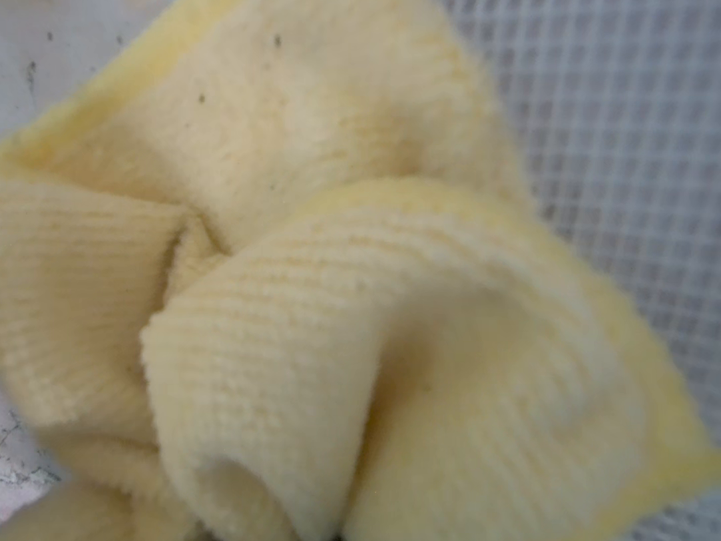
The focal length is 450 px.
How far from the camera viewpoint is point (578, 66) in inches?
2.60

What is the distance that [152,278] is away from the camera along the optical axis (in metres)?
0.069

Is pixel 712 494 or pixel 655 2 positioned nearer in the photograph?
pixel 655 2

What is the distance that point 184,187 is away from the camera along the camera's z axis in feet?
0.231

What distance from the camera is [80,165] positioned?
2.57 inches

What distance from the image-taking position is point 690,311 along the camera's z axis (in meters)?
0.074

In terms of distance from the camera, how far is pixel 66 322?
0.206 feet

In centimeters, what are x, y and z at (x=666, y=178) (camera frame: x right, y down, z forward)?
(4.0, -1.2, 6.9)

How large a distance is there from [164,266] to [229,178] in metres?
0.018

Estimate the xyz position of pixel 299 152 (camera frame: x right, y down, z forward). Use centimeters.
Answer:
(-0.9, -1.6, 6.5)

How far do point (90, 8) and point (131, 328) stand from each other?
6.1 cm

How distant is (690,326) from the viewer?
0.075 metres

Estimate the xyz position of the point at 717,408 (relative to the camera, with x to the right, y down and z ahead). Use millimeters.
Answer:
(51, 19, 79)

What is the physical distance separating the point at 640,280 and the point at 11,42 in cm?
12.8

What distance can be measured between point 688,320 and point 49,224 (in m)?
0.094

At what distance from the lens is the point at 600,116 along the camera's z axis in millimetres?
68

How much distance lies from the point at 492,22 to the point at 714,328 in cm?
5.1

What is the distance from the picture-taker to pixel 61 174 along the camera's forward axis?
6.4 centimetres

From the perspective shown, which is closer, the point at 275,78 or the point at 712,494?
the point at 275,78

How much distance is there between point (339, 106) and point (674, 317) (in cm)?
5.6
